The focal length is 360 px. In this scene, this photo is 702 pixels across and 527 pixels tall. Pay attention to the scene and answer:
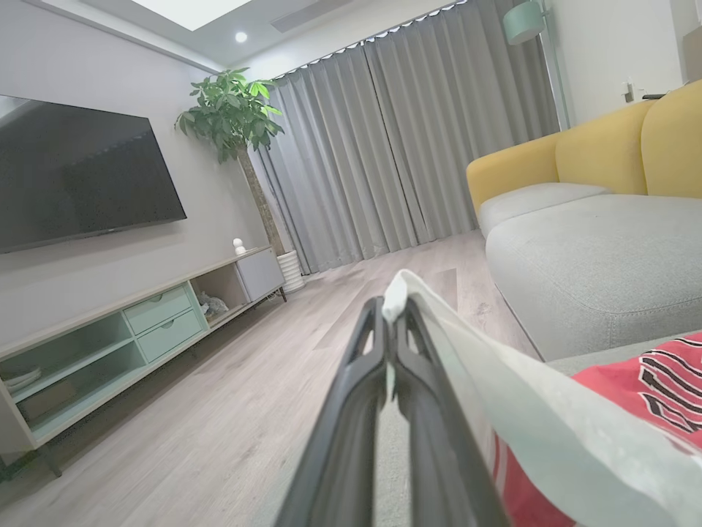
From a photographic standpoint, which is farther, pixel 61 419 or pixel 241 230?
pixel 241 230

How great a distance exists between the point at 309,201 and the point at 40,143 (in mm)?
2338

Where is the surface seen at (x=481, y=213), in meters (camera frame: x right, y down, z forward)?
(0.926, -0.357, 2.476)

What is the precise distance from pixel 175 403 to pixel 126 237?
1.113 m

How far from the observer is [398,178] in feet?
11.888

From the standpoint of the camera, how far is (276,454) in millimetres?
1022

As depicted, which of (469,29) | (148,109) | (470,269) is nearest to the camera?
(470,269)

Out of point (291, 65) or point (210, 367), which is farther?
point (291, 65)

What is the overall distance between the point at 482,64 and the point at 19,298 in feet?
11.961

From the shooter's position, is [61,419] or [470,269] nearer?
[61,419]

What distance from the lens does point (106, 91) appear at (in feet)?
7.849

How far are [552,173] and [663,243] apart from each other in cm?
210.6

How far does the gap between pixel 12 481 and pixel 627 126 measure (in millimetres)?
2857

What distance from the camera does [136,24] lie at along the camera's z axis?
2.725 meters

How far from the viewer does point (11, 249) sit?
5.216 ft

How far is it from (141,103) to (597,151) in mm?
2896

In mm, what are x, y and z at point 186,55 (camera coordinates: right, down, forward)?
(-1372, -1735, 3153)

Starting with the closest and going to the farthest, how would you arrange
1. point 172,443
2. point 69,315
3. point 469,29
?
1. point 172,443
2. point 69,315
3. point 469,29

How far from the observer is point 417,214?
11.956 feet

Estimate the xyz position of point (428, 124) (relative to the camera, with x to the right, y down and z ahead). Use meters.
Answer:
(0.745, -1.336, 3.436)

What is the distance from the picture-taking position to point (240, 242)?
3.004m

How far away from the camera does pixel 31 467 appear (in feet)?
4.871

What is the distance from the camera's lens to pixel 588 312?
0.563 meters
